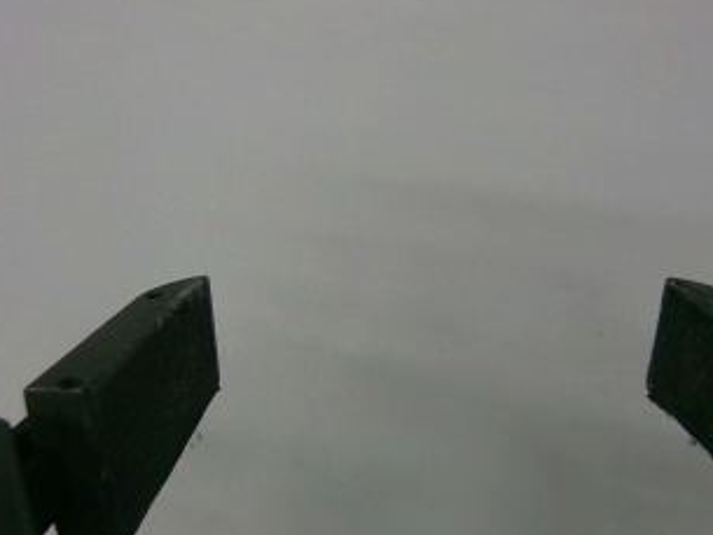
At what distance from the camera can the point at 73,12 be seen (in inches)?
10.09

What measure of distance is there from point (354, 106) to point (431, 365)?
0.363ft

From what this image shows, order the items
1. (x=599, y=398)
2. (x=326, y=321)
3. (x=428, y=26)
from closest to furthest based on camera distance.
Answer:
(x=599, y=398), (x=326, y=321), (x=428, y=26)

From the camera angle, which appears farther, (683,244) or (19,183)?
(19,183)

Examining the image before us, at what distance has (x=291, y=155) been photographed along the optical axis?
0.605 feet

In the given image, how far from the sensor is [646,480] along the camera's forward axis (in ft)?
0.369

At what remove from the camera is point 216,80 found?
0.214 meters

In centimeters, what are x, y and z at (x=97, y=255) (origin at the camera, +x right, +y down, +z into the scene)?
(-8.2, -0.4, 16.6)

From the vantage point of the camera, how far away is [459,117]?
0.617 ft

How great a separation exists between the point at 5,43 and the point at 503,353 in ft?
0.867

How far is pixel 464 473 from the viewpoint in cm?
11.8

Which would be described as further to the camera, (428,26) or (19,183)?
(428,26)

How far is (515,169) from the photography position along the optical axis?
0.171m

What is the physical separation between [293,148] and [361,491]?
0.394 feet

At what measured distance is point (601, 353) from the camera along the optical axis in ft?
0.428

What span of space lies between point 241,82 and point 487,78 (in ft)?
0.328

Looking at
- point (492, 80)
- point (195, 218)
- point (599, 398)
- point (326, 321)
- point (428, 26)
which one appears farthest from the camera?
point (428, 26)

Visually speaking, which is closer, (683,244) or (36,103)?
(683,244)

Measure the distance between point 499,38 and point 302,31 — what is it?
87 mm

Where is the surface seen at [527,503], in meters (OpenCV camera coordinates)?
(0.039, 0.054, 0.113)

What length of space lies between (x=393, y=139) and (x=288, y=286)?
70 mm

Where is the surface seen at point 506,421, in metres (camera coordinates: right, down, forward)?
(0.037, 0.038, 0.123)

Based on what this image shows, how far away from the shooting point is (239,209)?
0.563ft
